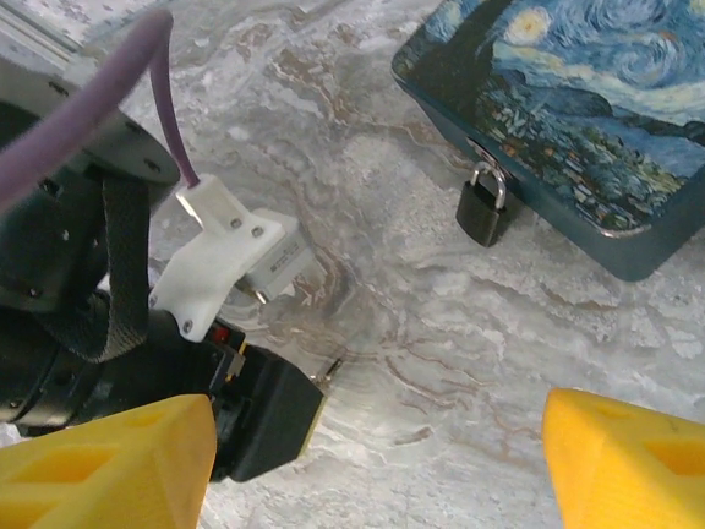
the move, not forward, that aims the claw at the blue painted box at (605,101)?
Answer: 0.101 m right and 0.037 m up in the end effector's frame.
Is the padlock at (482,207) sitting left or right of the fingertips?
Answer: Right, no doubt.
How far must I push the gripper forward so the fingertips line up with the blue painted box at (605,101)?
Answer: The blue painted box at (605,101) is 0.143 m ahead.
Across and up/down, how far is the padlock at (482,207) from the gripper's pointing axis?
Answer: To center the padlock at (482,207) on the tool axis, the gripper moves 0.062 m right and 0.030 m down.
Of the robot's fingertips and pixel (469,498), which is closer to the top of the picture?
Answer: The robot's fingertips are nearer the top of the picture than pixel (469,498).
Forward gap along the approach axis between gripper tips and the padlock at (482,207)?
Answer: 0.185 m or so.
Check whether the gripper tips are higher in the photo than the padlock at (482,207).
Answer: No.
